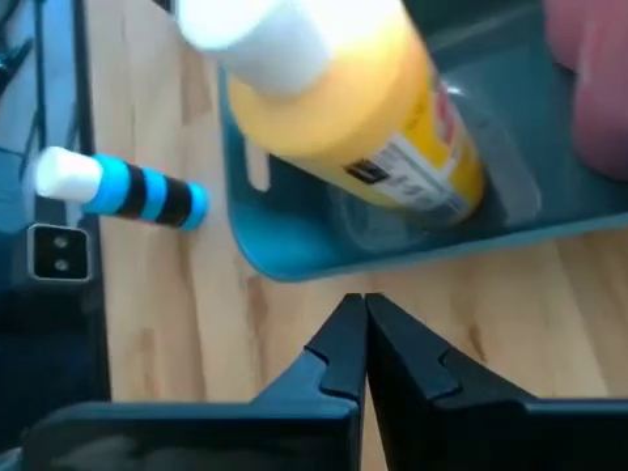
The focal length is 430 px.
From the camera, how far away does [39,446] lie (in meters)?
0.04

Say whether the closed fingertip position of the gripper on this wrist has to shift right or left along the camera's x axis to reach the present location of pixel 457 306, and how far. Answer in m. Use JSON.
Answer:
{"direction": "right", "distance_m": 0.056}

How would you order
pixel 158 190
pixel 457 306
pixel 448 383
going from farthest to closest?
1. pixel 158 190
2. pixel 457 306
3. pixel 448 383

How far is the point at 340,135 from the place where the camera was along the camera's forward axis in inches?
3.76

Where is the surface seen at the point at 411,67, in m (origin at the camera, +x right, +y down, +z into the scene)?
(0.022, -0.039, 0.096)

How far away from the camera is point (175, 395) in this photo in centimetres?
28.9

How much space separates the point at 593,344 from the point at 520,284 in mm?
38

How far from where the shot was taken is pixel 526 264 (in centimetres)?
19.4

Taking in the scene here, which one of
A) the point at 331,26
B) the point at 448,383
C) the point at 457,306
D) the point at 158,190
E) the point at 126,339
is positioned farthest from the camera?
the point at 126,339

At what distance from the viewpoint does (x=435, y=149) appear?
0.13 m

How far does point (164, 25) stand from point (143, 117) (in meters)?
0.08

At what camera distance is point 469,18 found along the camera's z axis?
217 mm

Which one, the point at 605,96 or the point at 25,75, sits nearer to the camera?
the point at 605,96

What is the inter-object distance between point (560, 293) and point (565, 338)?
0.02 m

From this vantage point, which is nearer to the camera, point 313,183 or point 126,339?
point 313,183

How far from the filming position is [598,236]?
18.1 centimetres

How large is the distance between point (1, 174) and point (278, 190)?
2.43 meters

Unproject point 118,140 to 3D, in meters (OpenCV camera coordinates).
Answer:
(-0.164, -0.080, 0.361)

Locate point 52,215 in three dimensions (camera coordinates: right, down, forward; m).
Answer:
(-0.203, -0.016, 0.337)

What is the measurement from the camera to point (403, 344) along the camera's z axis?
0.07 meters

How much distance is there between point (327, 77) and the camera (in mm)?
90

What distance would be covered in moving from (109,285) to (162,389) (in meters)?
0.10

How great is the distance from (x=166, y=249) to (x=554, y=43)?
26.9 centimetres

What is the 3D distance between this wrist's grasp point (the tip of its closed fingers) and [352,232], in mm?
128

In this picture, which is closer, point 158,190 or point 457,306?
point 457,306

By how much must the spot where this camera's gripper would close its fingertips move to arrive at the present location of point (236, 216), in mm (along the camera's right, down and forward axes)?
(-48, -27, 73)

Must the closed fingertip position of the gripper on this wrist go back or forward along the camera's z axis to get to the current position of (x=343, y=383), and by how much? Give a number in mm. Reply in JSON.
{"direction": "back", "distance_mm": 47}
